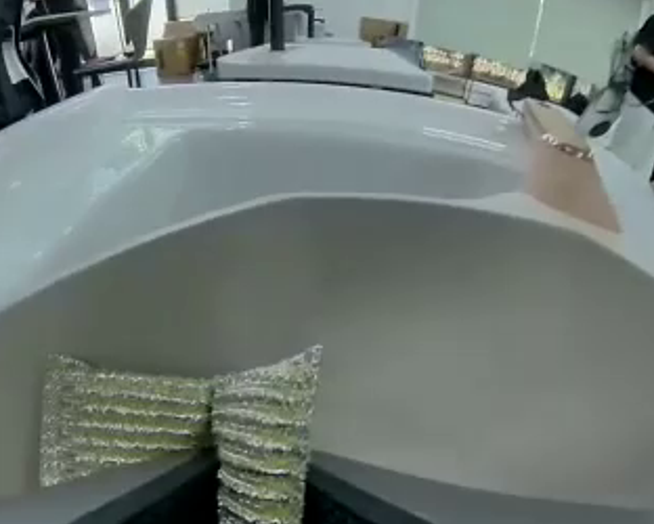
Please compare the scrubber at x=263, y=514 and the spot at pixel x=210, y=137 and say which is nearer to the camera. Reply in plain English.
The nearer one is the scrubber at x=263, y=514.

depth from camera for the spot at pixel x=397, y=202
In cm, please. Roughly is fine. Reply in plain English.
12 cm, roughly.

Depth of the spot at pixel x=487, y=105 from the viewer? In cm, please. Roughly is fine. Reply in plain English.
Maybe 323 cm.

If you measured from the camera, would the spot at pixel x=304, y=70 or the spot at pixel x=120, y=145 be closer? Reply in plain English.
Going with the spot at pixel x=120, y=145.

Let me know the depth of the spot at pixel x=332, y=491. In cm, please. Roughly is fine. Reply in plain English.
Looks like 7 cm.

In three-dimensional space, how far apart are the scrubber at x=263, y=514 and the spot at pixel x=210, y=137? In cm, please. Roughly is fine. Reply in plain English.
Roughly 22 cm.

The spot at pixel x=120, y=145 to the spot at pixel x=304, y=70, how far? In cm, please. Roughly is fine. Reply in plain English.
Just about 45 cm.

